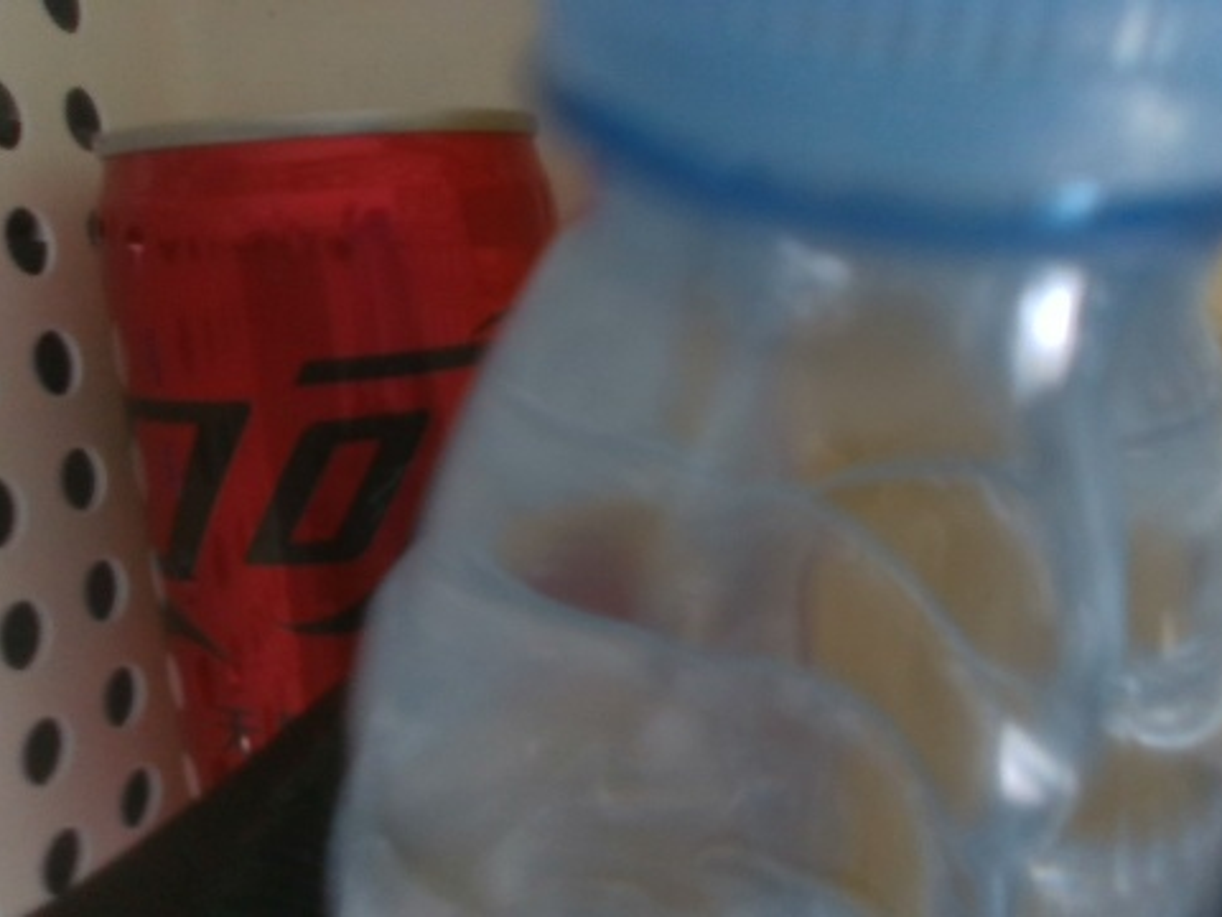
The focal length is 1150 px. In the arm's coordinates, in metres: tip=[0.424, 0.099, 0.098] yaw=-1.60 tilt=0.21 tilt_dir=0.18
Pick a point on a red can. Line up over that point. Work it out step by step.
Red can: pixel (311, 485)
Going straight down, the gripper lands at: (727, 758)
Gap right in the image ≈ -0.061 m
Gap up in the image ≈ 0.021 m
Image right, in the arm's axes = (cos(yaw), sin(yaw)) = (cos(-1.60), sin(-1.60)) = (-0.029, -1.000)
Image up, in the arm's axes = (-sin(yaw), cos(yaw)) = (1.000, -0.029)
Move = gap right · image right + gap up · image up = -0.061 · (-0.029, -1.000) + 0.021 · (1.000, -0.029) = (0.023, 0.060) m
Goal = tip + move = (0.424, 0.099) + (0.023, 0.060) = (0.447, 0.159) m
Length of the move = √(0.023² + 0.060²) = 0.064 m
Already lined up (within 0.02 m)? 0.064 ≥ 0.02, so no
